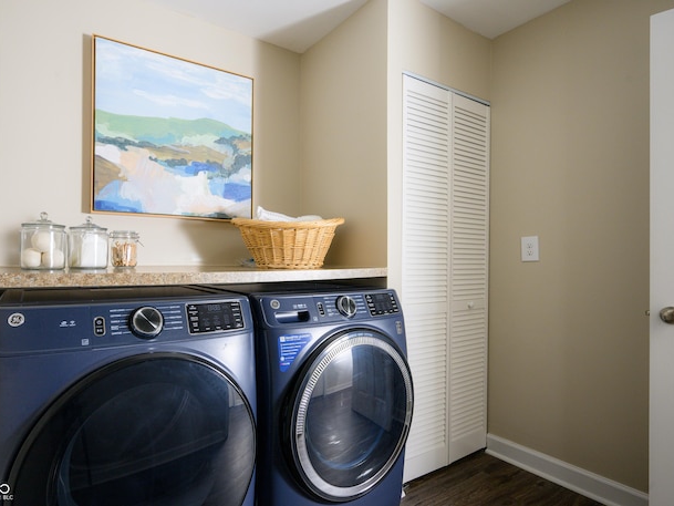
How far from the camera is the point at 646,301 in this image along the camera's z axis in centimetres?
173

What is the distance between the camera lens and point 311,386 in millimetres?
1281

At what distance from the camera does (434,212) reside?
2.02m

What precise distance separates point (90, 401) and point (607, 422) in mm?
2062

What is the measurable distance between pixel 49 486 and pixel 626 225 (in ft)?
7.27

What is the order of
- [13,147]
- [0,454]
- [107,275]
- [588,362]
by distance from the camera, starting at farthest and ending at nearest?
[588,362] > [13,147] > [107,275] > [0,454]

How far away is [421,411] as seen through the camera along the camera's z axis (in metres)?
1.97

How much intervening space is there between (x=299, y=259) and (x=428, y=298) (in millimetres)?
723

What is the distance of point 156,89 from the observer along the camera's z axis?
1.87 metres

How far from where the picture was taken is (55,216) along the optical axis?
1659 millimetres

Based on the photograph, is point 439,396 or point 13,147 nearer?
point 13,147

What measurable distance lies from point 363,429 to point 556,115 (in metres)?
1.76

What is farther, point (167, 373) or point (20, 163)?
point (20, 163)

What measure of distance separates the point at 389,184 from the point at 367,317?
656 mm

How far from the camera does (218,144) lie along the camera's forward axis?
204 centimetres

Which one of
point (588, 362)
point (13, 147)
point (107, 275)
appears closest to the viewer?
point (107, 275)

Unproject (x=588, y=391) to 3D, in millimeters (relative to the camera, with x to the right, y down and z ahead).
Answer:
(1181, 651, 1911)

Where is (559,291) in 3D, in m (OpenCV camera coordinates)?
(1.11, 0.19, 2.02)

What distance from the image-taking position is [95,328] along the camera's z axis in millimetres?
1001

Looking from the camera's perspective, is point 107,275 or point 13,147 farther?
point 13,147

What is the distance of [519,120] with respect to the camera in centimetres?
219

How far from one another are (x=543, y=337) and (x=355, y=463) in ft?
4.05

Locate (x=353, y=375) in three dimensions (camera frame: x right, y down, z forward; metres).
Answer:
(0.06, 0.43, 1.40)
